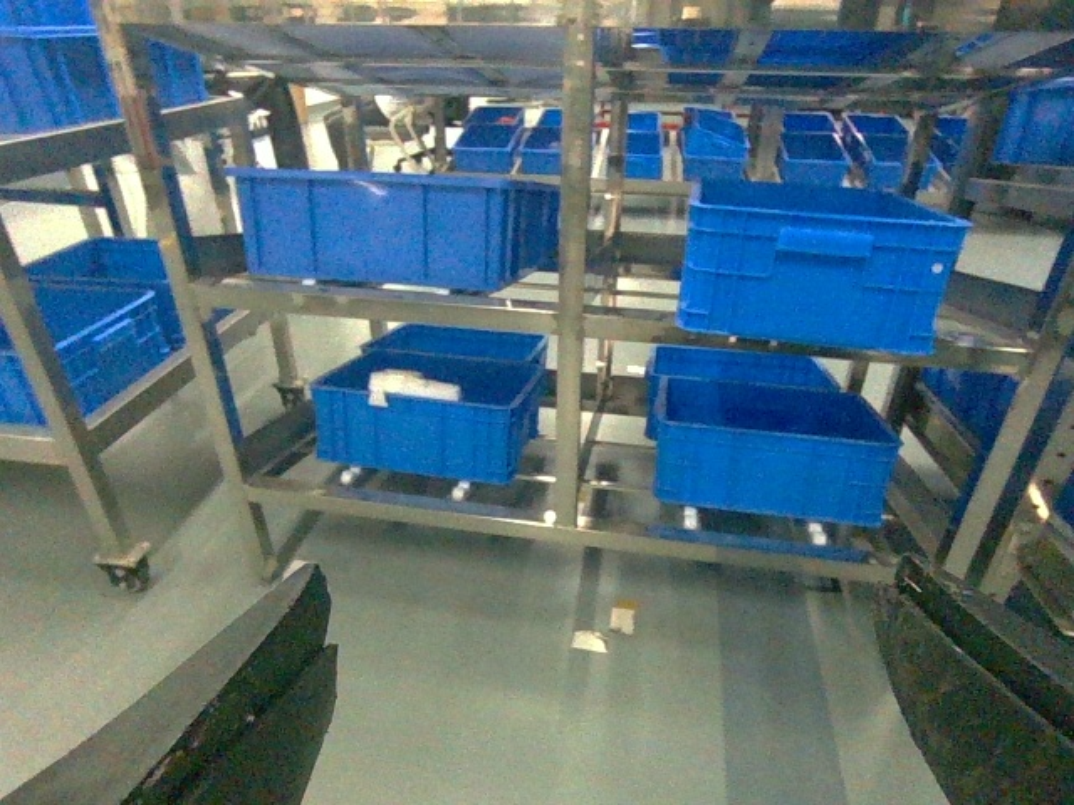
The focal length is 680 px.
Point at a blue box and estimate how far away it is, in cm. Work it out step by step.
Position in the image: (808, 453)
Endpoints: (656, 436), (893, 464)
Size in pixels = sqrt((893 - 656)^2 + (464 - 436)^2) = 239 px
Real size ≈ 41.5 cm
Depth = focal length * real size / size in pixels = 680 * 41.5 / 239 = 118.1 cm
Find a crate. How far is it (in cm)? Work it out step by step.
Position in the image: (841, 267)
Endpoints: (686, 251), (947, 279)
Size in pixels = sqrt((947 - 686)^2 + (279 - 251)^2) = 262 px
Real size ≈ 31.0 cm
Depth = focal length * real size / size in pixels = 680 * 31.0 / 262 = 80.5 cm
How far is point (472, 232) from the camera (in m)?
1.044
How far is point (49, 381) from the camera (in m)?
1.176
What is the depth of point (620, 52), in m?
1.008
